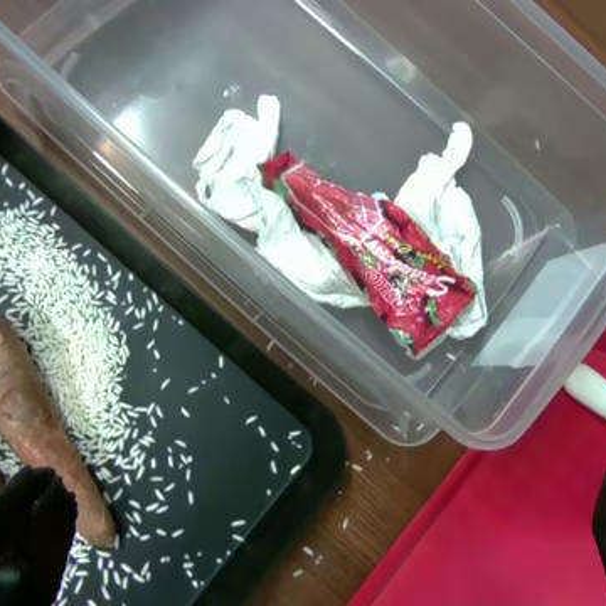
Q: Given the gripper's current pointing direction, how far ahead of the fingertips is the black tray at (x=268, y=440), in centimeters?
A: 16.2 cm
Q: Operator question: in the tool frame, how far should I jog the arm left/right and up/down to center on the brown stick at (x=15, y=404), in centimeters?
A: left 14.5 cm and down 7.8 cm
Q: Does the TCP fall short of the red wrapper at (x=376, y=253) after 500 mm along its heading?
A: no
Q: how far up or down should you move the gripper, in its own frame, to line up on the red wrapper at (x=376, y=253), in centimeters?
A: down 3.3 cm
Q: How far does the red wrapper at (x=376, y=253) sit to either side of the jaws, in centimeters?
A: right 2.4 cm
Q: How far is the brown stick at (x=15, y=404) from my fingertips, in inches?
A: 8.3 in
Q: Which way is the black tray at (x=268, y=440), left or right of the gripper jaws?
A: left
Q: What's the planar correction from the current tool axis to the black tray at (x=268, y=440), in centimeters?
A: left 3.5 cm and down 12.2 cm
